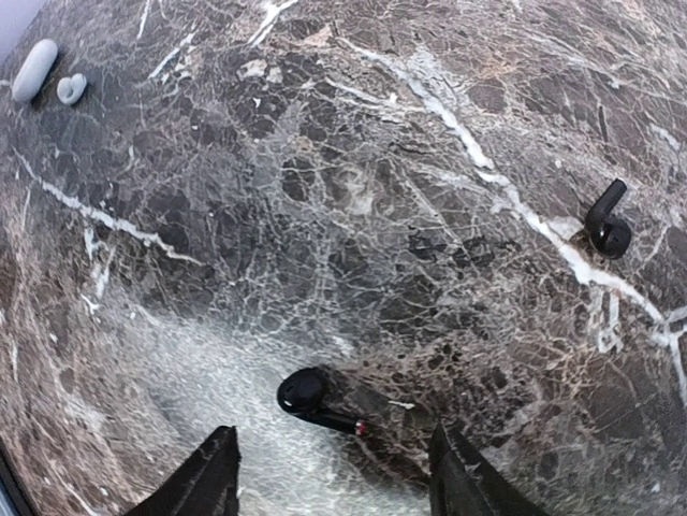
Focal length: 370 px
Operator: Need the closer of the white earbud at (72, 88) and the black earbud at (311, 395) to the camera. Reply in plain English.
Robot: The black earbud is in front.
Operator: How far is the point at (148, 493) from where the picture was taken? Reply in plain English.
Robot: Roughly 14.1 cm from the viewpoint.
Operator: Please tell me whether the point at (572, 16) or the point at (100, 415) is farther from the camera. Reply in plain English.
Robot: The farther one is the point at (100, 415).
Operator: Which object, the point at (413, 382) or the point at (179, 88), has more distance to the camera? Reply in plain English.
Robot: the point at (179, 88)
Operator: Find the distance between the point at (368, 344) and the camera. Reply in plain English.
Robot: 12.5 cm or so.
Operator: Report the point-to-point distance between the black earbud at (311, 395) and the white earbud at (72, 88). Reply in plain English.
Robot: It comes to 27.0 cm.
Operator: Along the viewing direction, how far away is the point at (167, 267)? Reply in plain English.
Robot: It's roughly 15.6 cm from the lens.
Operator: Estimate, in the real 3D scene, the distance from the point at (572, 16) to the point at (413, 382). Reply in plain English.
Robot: That's roughly 17.7 cm.
